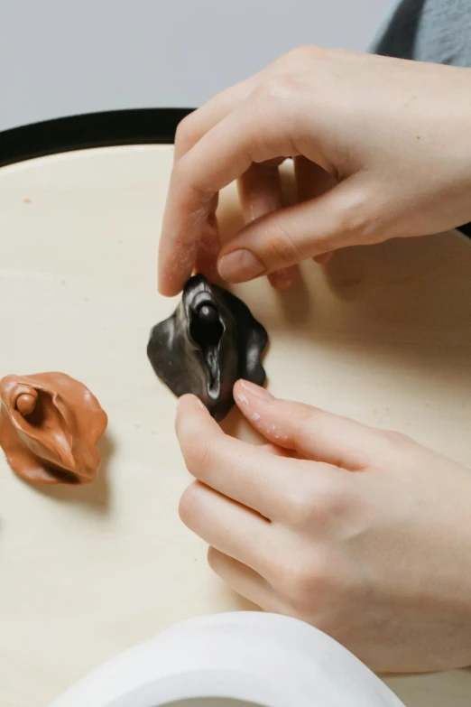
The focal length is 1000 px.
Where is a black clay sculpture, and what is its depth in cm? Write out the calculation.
Pixel: (208, 347)
Edges: (199, 274), (216, 419)
Apparent span = √((216 − 199)² + (419 − 274)²) = 146 px
True span ≈ 5.0 cm
Distance = focal length × true span / apparent span = 1000 × 5.0 / 146 = 34.2 cm
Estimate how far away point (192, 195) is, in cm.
34.1
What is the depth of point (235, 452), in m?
0.315
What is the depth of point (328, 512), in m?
0.305
